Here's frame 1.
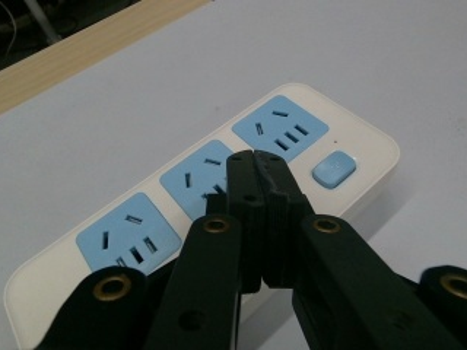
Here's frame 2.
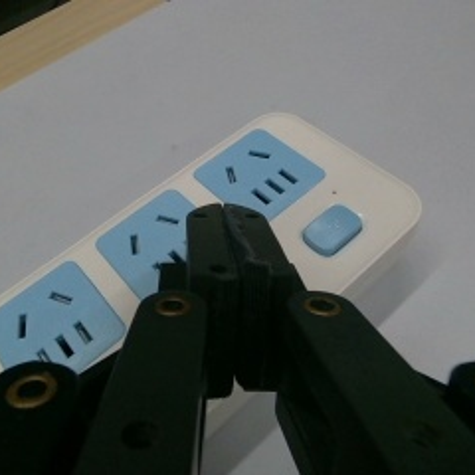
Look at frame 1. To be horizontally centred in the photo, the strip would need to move right.
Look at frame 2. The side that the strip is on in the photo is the left.
